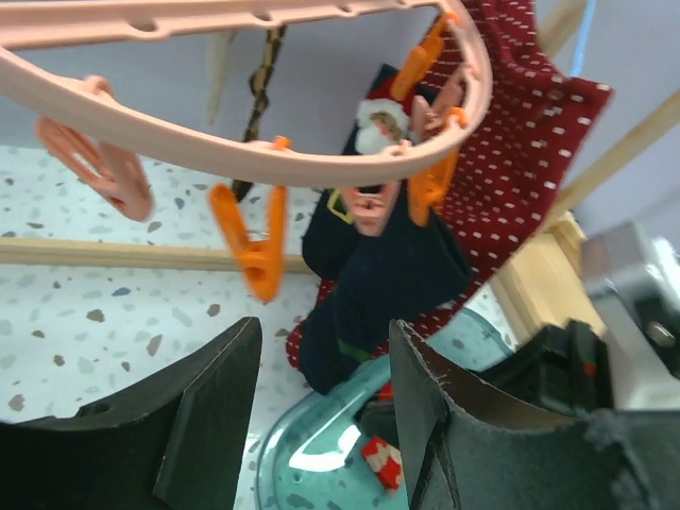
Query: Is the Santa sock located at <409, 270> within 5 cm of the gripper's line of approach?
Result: no
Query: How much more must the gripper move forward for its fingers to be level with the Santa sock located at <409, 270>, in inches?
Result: Along the gripper's pointing direction, the Santa sock located at <409, 270> lies ahead of the fingertips by 4.2 in.
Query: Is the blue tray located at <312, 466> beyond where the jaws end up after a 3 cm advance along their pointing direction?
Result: yes
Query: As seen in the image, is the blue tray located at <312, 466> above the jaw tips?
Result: No.
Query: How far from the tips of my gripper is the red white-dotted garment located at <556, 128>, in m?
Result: Straight-line range from the fingertips to the red white-dotted garment located at <556, 128>: 0.185 m.
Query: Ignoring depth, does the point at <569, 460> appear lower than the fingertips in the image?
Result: Yes.
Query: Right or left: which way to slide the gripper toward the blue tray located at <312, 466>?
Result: For alignment with the blue tray located at <312, 466>, the direction of travel is left.
